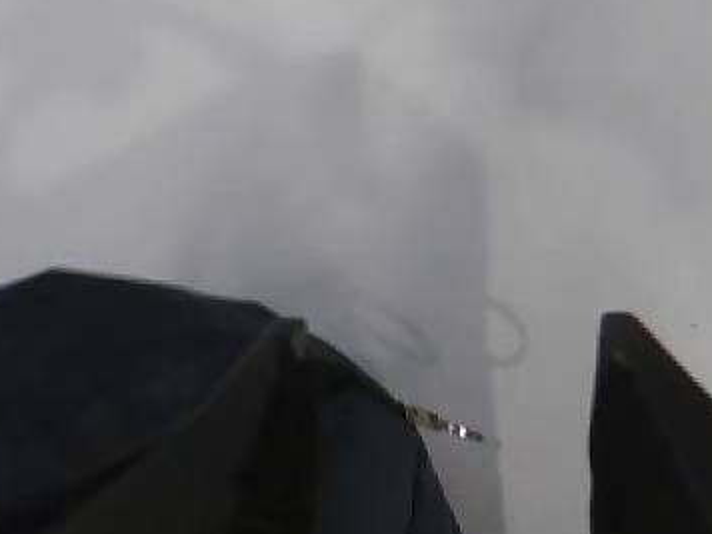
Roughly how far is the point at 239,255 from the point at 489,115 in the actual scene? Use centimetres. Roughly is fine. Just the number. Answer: 13
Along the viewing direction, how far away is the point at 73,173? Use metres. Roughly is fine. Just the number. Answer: 0.50
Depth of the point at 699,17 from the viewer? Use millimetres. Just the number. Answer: 405
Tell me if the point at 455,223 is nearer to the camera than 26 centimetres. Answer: Nope
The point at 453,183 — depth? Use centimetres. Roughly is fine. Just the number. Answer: 42
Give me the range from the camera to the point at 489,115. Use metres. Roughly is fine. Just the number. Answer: 0.43
